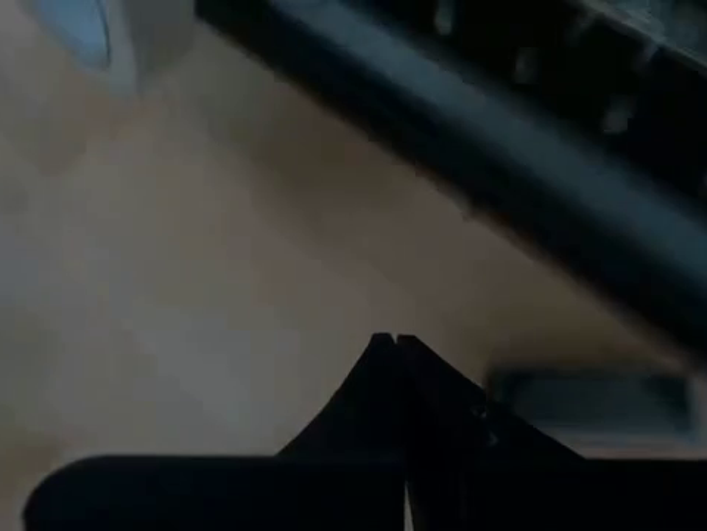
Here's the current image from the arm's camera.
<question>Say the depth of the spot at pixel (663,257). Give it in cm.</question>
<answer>Approximately 16.5 cm</answer>
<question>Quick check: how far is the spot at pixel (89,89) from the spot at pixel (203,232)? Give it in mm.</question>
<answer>Approximately 99 mm</answer>
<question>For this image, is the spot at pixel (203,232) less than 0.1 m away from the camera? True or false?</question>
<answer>False</answer>
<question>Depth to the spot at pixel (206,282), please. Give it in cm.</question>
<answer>Approximately 19.0 cm</answer>
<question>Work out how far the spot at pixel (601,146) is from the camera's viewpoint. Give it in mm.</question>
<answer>Approximately 166 mm</answer>
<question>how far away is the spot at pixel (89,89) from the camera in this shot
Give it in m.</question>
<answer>Approximately 0.226 m</answer>
